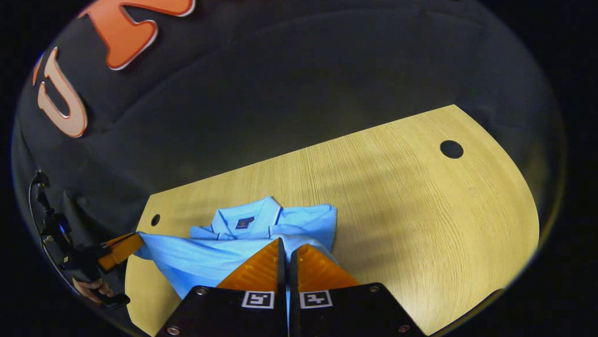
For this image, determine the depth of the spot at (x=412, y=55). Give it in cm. around 21.2cm
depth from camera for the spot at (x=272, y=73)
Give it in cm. around 23.6cm
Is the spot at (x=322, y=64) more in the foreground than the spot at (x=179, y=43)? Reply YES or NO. NO
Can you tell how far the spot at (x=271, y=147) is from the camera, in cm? around 40.0cm
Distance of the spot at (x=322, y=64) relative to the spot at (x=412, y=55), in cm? around 16.7cm
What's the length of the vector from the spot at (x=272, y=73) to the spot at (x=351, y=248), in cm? around 31.0cm
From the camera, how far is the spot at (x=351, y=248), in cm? around 24.1cm
